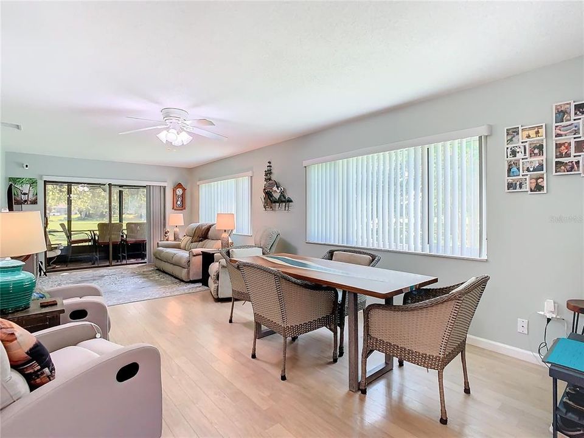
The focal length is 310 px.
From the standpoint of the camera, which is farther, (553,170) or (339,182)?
(339,182)

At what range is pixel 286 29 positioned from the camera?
1.97 metres

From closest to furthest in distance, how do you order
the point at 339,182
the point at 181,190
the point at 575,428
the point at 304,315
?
the point at 575,428 < the point at 304,315 < the point at 339,182 < the point at 181,190

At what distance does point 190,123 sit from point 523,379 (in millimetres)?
4131

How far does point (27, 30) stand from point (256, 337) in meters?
2.65

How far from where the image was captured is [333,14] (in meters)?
1.82

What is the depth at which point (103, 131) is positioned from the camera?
443cm

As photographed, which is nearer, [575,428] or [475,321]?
[575,428]

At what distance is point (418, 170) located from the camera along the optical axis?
334 centimetres

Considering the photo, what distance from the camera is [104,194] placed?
7.03m

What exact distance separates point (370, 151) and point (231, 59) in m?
2.03

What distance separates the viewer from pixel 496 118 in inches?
109

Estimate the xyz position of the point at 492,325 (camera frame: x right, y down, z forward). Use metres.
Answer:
(1.81, 0.96, 2.82)

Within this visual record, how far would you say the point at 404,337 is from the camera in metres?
1.91

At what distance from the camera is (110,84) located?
2.77 m

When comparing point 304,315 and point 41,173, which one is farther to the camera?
point 41,173

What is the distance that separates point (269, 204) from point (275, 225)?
0.37 m

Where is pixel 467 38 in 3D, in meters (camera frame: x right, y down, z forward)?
(1.16, -1.20, 2.07)

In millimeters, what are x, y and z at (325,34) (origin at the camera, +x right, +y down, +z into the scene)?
(219, -1196, 2027)

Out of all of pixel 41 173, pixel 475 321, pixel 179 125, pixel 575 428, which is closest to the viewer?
pixel 575 428

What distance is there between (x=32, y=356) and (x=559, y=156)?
3455 millimetres

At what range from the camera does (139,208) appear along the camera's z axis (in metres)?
7.53

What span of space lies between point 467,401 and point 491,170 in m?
1.91
